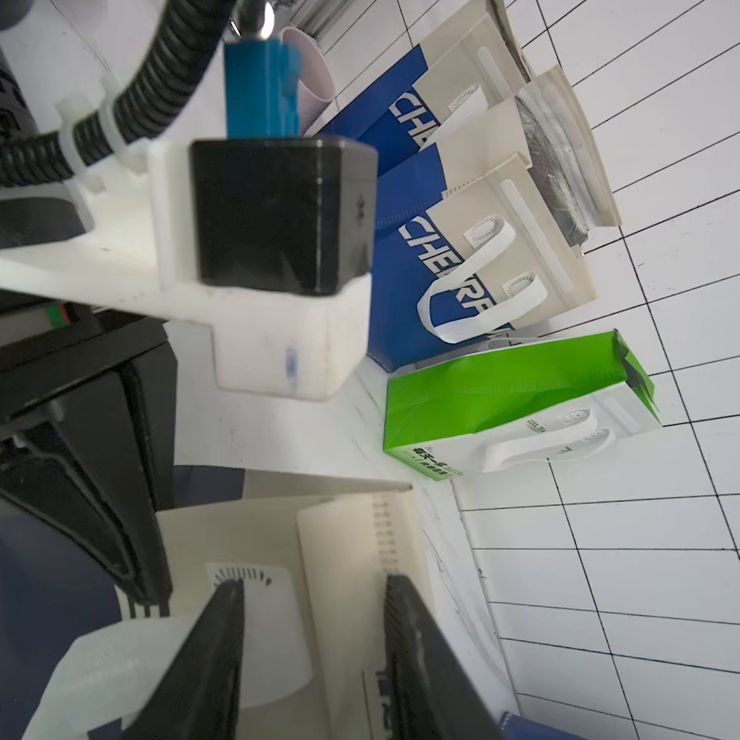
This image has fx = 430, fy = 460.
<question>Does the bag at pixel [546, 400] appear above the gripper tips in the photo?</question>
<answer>yes</answer>
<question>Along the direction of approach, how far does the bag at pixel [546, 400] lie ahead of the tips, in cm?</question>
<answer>29.9</answer>
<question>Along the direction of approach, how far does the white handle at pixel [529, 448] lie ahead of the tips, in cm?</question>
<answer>29.6</answer>
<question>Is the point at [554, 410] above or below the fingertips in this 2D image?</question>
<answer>above</answer>
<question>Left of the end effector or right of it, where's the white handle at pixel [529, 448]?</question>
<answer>right</answer>
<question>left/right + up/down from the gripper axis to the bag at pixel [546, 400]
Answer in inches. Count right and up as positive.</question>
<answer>(+8.9, -5.4)</answer>
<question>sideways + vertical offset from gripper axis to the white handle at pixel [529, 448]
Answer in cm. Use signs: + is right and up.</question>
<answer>(+22.0, -18.9)</answer>
